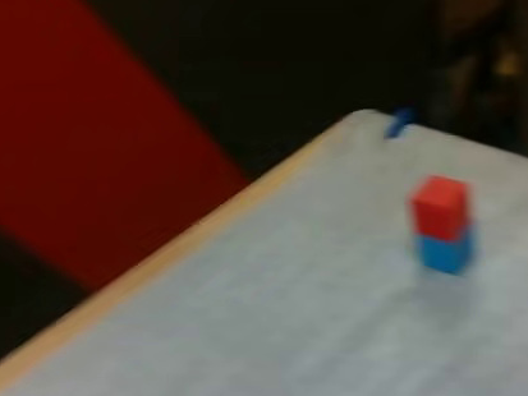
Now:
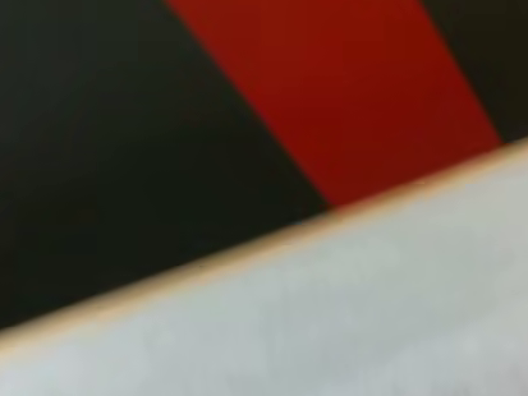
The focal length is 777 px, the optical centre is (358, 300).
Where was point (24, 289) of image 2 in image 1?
out of view
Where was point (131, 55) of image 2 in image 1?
out of view
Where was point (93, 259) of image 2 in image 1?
out of view
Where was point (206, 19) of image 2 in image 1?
out of view
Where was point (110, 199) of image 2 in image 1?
out of view
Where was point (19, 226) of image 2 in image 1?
out of view
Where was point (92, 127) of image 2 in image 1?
out of view
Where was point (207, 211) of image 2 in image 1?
out of view
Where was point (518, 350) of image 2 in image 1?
out of view
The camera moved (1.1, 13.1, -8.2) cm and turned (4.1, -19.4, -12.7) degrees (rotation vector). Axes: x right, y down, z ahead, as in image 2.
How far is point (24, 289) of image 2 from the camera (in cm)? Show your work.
Match in image 1: out of view, so can't triangulate
Depth by eye ≈ 108.5 cm
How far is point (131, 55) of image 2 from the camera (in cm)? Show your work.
Match in image 1: out of view, so can't triangulate
Depth by eye ≈ 98.7 cm
